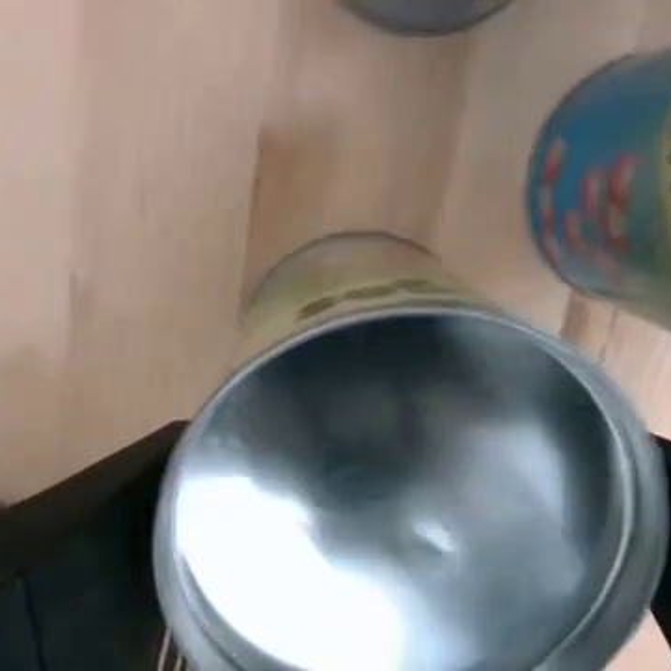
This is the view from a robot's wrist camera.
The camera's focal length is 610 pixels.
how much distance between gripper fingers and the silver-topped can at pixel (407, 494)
23 millimetres.

